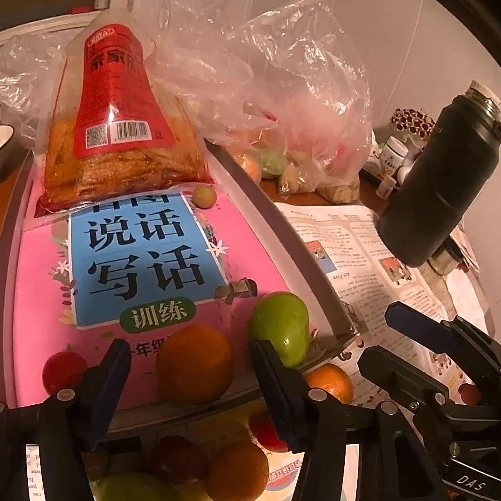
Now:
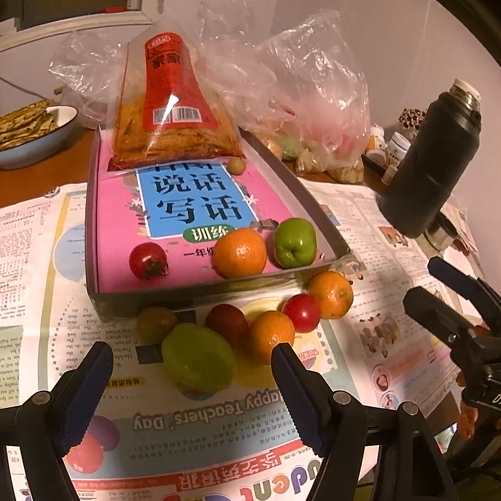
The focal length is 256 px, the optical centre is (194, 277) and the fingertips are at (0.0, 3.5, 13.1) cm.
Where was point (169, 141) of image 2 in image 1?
[108, 170]
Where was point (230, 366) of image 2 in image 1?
out of view
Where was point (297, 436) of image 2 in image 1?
out of view
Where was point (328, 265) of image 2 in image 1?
[324, 356]
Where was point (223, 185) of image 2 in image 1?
[181, 229]
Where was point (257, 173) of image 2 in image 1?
[229, 203]
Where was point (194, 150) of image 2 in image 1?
[142, 180]
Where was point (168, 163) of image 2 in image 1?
[110, 200]
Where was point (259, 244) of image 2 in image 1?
[221, 347]
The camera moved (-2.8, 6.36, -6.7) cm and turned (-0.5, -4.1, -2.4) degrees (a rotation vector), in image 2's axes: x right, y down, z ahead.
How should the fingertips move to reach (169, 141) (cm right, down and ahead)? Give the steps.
In image 1: (108, 170)
Lens distortion: too large to triangulate
Depth: about 27.6 cm
Right of the camera: about -3.0 cm
Down from the camera: about -16.5 cm
From the fingertips = (right, down, depth) - fingertips = (-3.0, -16.5, 27.6) - (0.0, 3.5, 13.1) = (-3.0, -20.0, 14.5) cm
If I closed now, would that point be between the fingertips? no
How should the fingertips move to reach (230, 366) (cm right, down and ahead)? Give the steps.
In image 1: out of view, so can't triangulate
Depth: about 14.5 cm
Right of the camera: about 2.1 cm
Down from the camera: about 5.3 cm
From the fingertips = (right, down, depth) - fingertips = (2.1, 5.3, 14.5) - (0.0, 3.5, 13.1) = (2.1, 1.8, 1.4) cm
If I closed now, would that point be between the fingertips? no
